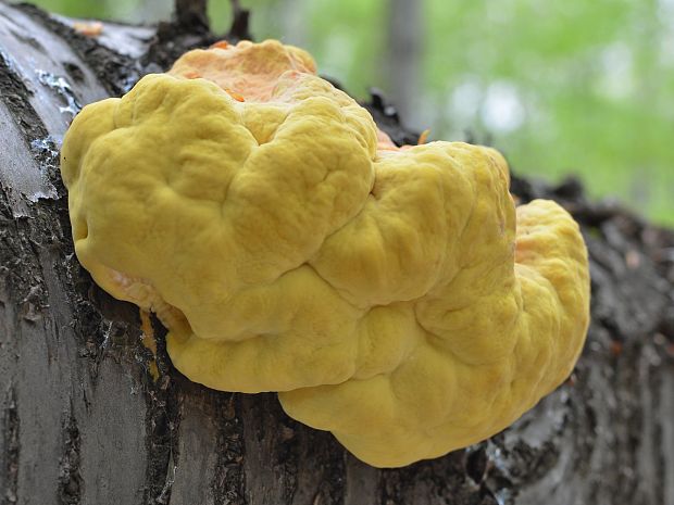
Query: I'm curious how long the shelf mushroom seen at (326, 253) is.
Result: 21.0 centimeters
